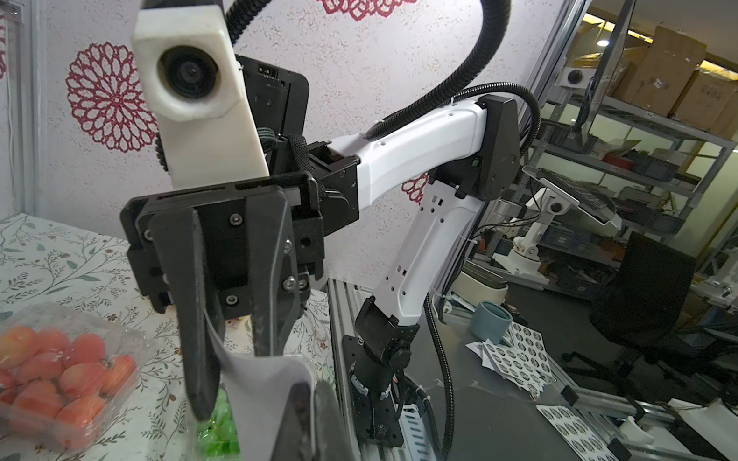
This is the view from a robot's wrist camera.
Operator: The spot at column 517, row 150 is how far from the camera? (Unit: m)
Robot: 0.395 m
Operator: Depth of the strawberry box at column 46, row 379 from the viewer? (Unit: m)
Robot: 0.290 m
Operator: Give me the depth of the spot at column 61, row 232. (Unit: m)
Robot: 0.566 m
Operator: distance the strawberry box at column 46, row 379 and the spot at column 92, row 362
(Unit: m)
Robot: 0.042 m
